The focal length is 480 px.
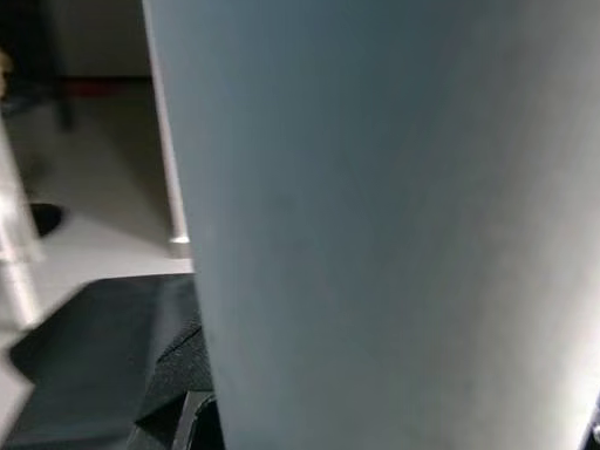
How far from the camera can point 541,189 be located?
47 millimetres

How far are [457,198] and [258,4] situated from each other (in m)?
0.028

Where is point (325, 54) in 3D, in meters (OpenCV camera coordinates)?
(0.002, -0.016, 0.045)

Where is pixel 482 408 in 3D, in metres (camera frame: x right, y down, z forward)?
(0.022, 0.022, 0.056)

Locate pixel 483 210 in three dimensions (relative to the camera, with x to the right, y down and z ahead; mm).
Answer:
(19, -2, 48)

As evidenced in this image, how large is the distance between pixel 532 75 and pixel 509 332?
0.090ft

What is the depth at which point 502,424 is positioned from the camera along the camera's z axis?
0.190ft

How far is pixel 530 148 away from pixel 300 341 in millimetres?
33

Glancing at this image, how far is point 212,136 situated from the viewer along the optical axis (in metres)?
0.052

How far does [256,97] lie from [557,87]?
0.030m

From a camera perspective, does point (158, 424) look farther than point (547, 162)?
Yes

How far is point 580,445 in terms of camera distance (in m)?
0.063

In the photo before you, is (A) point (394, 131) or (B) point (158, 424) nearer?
(A) point (394, 131)

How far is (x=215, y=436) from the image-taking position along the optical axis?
0.220ft

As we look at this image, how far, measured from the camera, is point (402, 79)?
4.5 centimetres

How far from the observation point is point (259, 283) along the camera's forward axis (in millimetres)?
56

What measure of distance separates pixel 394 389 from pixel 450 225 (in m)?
0.021

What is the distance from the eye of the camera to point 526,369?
0.055 metres

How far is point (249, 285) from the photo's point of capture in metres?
0.057
